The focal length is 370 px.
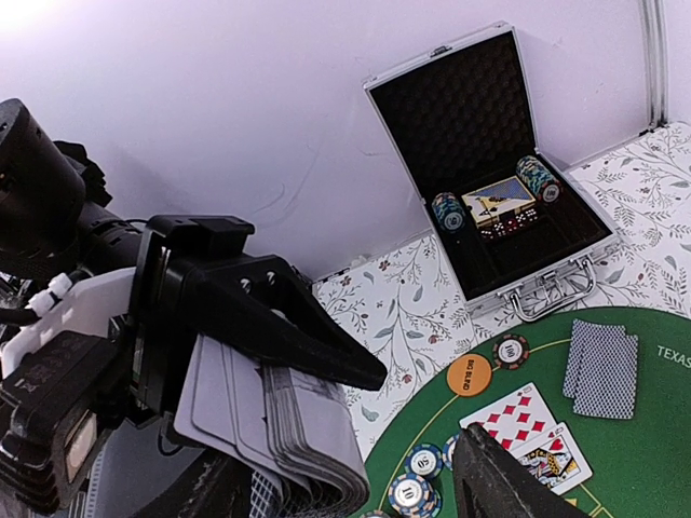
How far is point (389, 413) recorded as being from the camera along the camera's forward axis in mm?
382

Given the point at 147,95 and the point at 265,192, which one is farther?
the point at 265,192

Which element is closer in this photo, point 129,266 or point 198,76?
point 129,266

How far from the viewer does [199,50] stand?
395 mm

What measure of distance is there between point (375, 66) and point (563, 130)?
32.2 centimetres

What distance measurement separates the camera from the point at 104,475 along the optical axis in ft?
1.661

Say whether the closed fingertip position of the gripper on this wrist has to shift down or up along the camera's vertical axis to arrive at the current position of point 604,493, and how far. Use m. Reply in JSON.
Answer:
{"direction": "down", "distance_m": 0.153}

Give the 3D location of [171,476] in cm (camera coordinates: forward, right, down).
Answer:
(44.6, -26.8, 33.3)

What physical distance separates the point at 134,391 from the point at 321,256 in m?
0.504

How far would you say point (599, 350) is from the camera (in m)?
0.305

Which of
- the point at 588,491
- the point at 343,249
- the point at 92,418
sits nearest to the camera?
the point at 92,418

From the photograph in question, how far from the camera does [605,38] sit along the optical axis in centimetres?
39.5

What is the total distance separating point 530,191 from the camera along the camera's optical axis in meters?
0.461

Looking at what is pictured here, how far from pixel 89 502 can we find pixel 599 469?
810 mm

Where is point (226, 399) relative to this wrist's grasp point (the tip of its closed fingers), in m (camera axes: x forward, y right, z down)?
(0.004, -0.037, -0.011)

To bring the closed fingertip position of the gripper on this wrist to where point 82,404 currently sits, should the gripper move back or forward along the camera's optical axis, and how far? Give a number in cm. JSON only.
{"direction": "back", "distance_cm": 2.0}

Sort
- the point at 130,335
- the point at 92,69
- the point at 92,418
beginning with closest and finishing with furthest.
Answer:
the point at 92,418 < the point at 130,335 < the point at 92,69

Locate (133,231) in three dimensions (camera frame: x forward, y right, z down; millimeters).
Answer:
(167, -110, -13)

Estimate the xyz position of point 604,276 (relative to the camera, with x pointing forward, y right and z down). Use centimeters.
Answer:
(35.4, 29.6, 2.3)

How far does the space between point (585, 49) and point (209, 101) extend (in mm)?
554

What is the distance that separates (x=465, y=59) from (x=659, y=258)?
333 mm

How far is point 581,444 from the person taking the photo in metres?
0.260

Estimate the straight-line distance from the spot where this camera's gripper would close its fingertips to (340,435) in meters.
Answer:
0.009

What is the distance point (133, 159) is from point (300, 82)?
27.9 centimetres

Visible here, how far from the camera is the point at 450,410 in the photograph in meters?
0.349

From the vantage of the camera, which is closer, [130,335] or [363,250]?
[130,335]

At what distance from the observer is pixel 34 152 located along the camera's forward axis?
0.357 ft
